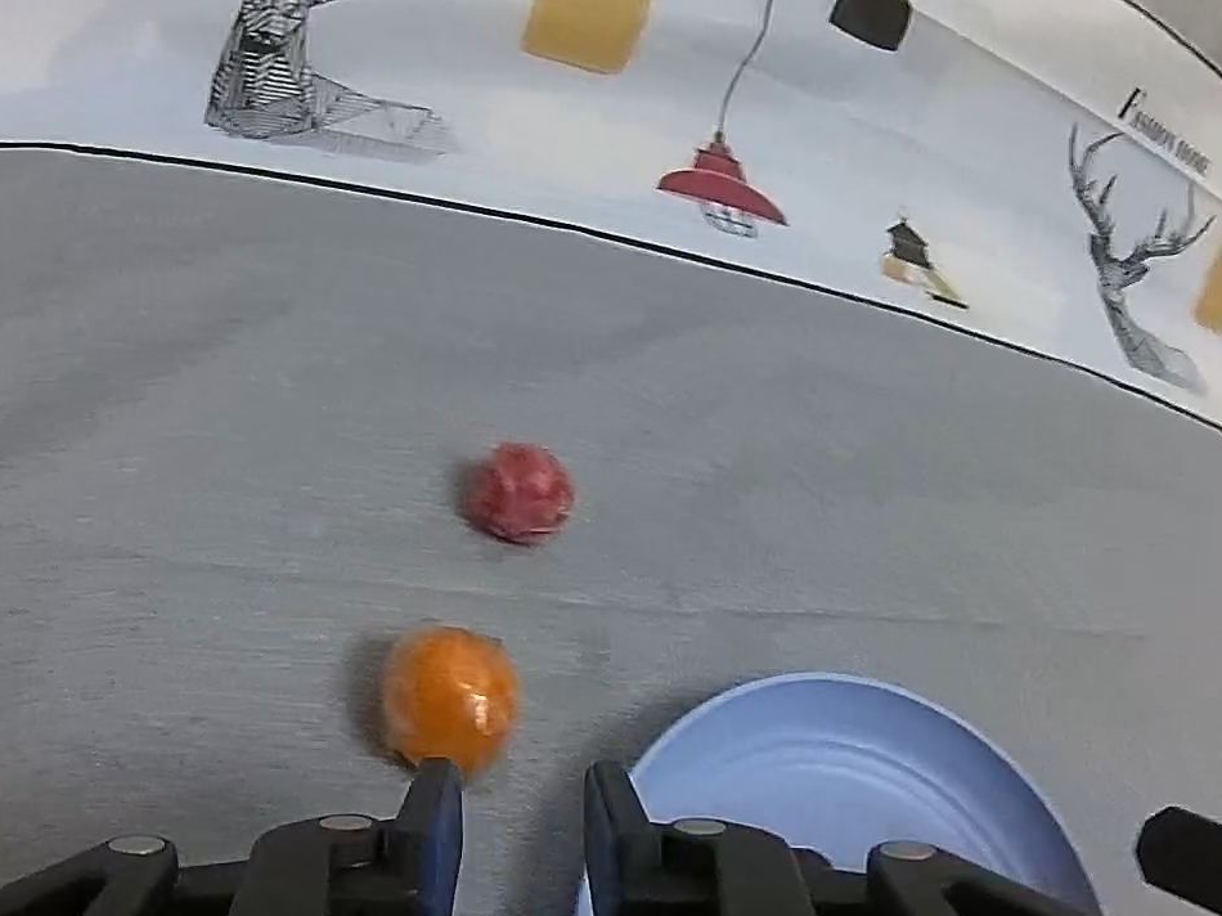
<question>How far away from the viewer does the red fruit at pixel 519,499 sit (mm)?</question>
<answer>Around 311 mm.</answer>
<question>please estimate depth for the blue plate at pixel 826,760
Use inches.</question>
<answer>11.9 in.</answer>
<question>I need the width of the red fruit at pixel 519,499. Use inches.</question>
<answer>It's about 1.3 in across.</answer>
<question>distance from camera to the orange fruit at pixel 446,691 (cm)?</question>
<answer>Close to 24.6 cm.</answer>
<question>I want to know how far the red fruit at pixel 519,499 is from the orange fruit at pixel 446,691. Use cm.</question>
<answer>It comes to 8.5 cm.</answer>
